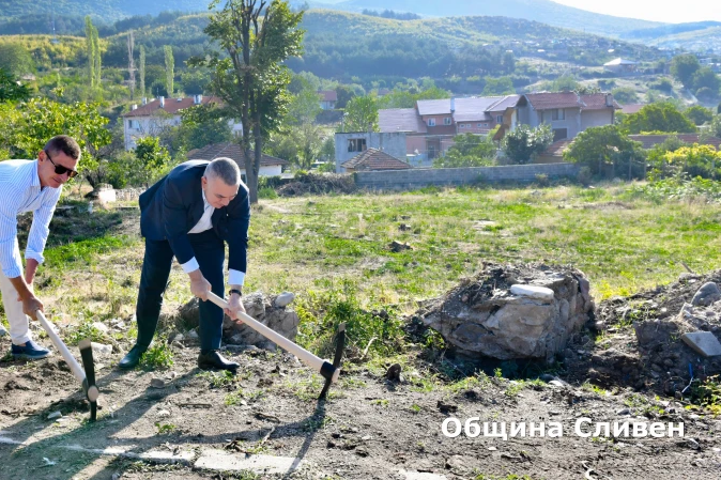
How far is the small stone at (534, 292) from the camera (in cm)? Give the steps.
Endpoints: (510, 287), (554, 296)
Real size ≈ 36.2 cm
Size in the image = √((554 − 510)² + (296 − 287)²) = 45 px
Focal length ≈ 700 px
Distance = focal length × real size ÷ size in the image = 700 × 36.2 ÷ 45 = 563.1 cm
